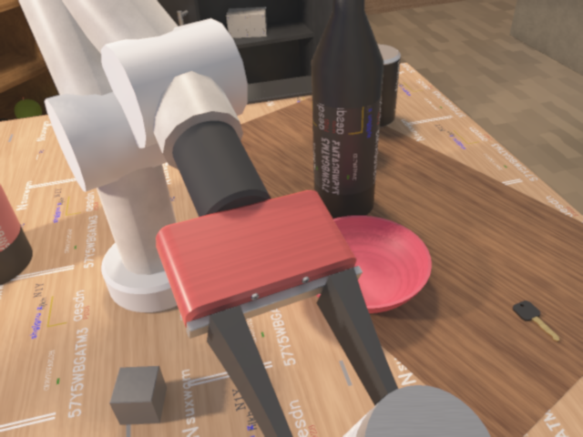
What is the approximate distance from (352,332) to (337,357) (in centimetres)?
17.6

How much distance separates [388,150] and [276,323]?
353 mm

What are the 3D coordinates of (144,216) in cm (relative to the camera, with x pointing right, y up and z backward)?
(-13.6, 0.2, -47.1)

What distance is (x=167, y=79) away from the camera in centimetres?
37.2

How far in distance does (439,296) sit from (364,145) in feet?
0.590

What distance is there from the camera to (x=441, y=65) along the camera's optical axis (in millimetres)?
2630

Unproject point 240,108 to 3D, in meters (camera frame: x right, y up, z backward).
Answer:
(-0.043, 0.091, -0.423)

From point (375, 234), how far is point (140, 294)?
25.8 centimetres

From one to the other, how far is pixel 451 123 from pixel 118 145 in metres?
0.558

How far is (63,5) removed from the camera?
15.76 inches

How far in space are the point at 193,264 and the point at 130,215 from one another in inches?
7.44

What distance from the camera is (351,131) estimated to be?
0.543 meters

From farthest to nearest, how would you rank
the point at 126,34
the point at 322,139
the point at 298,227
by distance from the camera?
the point at 322,139
the point at 126,34
the point at 298,227

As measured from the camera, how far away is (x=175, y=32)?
0.392m

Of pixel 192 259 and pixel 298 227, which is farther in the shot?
pixel 298 227

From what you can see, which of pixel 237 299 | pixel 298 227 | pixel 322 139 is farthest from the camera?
pixel 322 139

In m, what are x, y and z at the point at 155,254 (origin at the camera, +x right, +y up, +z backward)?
(-0.134, -0.035, -0.501)

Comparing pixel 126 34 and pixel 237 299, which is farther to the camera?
pixel 126 34

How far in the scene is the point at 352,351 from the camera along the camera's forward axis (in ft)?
1.006

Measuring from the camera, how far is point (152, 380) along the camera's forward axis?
418 millimetres

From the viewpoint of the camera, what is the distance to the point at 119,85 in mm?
389

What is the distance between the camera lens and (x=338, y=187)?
59.0cm

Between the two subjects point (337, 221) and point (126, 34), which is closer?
point (126, 34)
